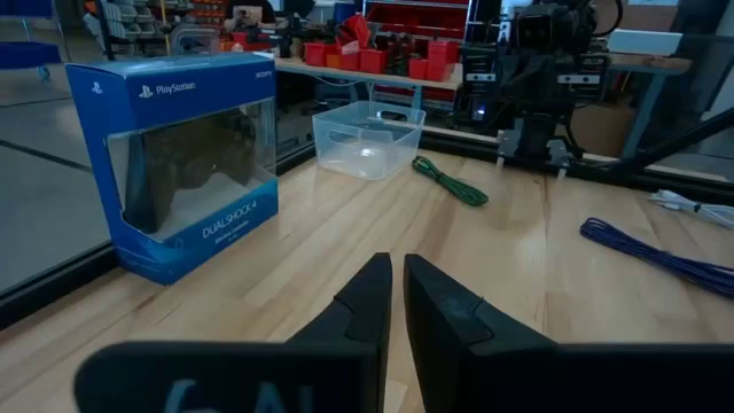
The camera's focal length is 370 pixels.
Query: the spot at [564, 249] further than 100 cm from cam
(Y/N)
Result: N
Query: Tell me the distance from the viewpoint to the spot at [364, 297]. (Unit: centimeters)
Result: 8 cm
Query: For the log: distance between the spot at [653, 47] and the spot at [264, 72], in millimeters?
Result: 2157 mm
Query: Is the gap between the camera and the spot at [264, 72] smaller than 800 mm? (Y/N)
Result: Y
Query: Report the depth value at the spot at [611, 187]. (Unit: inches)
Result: 25 in
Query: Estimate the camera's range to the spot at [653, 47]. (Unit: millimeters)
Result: 1792 mm
